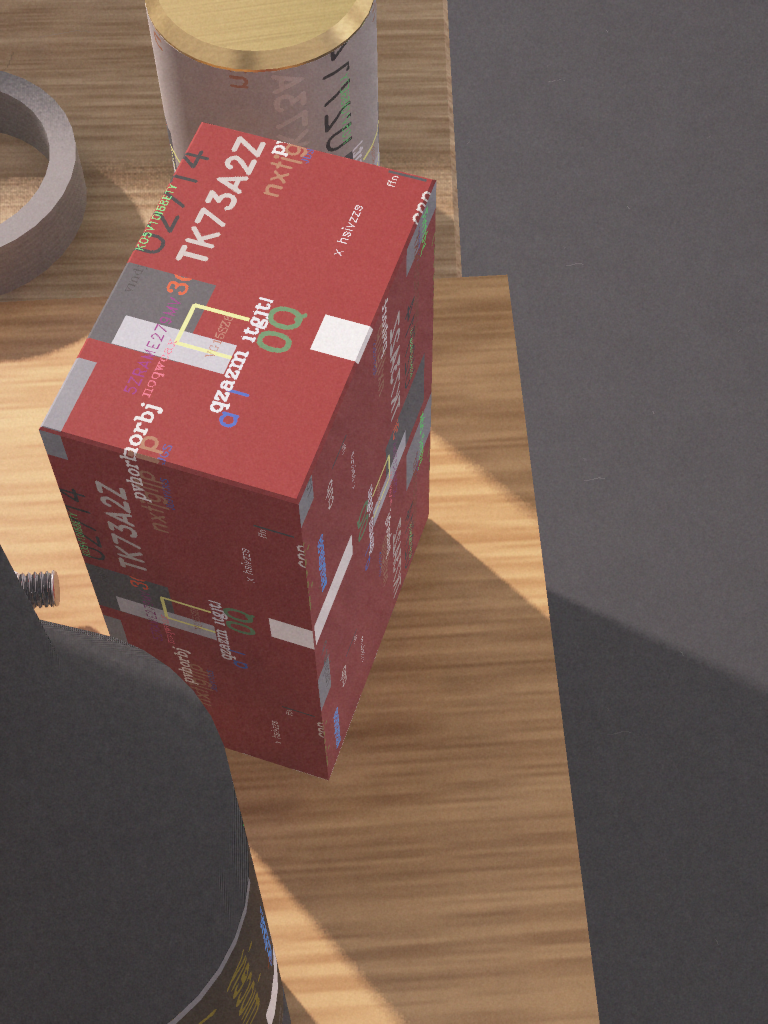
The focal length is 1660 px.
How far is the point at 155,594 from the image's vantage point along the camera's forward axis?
43.1 centimetres

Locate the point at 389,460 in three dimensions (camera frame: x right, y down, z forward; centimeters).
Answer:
(0.2, -1.4, 45.5)

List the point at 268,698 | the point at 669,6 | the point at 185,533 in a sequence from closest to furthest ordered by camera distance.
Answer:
the point at 185,533 < the point at 268,698 < the point at 669,6

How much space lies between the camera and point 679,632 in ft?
4.901

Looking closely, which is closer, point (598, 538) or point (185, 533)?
point (185, 533)

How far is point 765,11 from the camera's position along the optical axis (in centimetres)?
189.1

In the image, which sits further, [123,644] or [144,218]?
[144,218]

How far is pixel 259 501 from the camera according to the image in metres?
0.369

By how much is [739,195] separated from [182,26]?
4.341 feet

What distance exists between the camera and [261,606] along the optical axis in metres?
0.415

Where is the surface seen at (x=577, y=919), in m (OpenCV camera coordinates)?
(0.056, 0.119, 0.483)

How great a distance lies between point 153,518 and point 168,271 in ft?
0.194

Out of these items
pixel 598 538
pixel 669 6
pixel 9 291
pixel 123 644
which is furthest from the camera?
pixel 669 6

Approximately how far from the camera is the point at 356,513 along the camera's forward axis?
431 millimetres

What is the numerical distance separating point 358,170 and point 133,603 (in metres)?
0.128

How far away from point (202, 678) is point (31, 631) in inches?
8.96

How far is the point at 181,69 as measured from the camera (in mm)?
526

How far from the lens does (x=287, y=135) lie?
1.770 feet

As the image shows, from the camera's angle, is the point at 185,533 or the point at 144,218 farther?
the point at 144,218

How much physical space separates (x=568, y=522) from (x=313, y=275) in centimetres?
117.5

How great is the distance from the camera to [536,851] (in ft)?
1.621

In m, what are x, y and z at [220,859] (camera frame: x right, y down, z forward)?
(-0.030, 0.063, 0.301)
